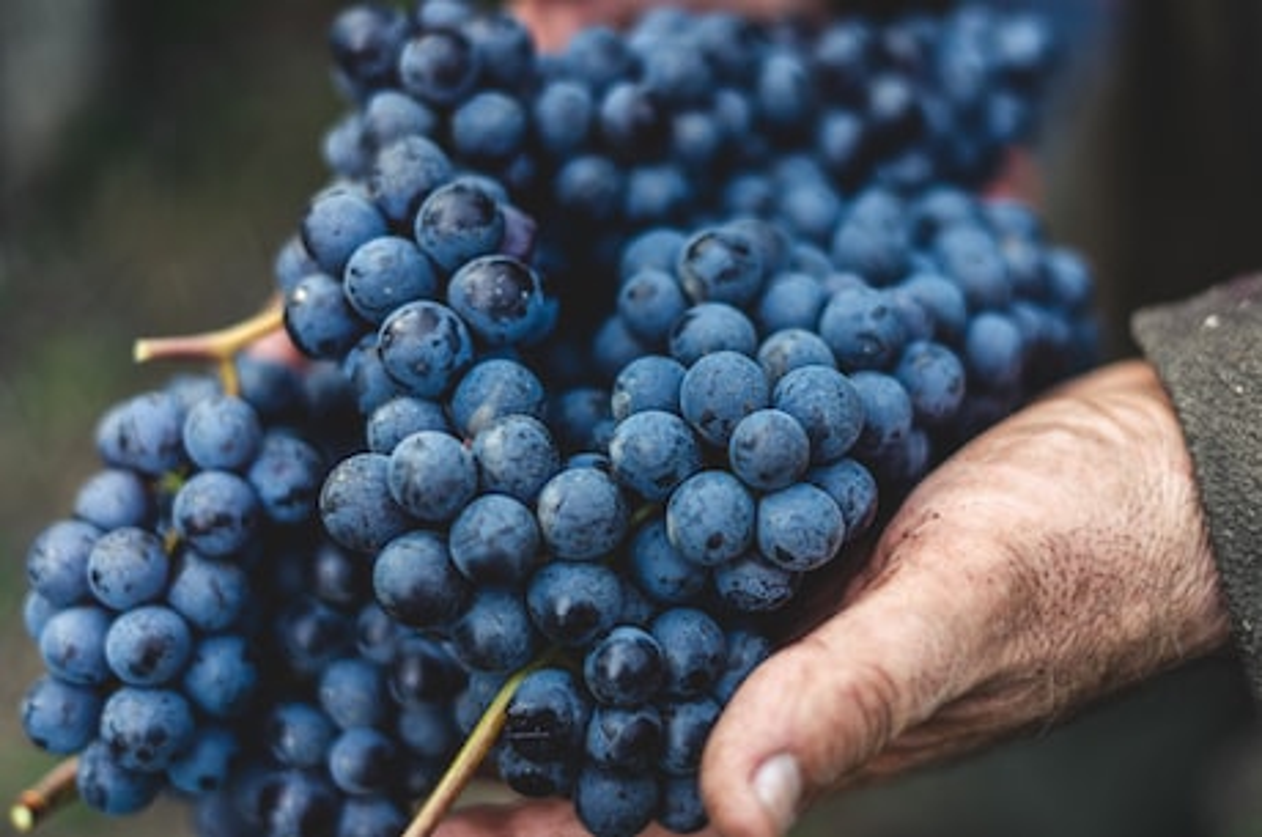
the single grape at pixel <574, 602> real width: 1.3 cm.
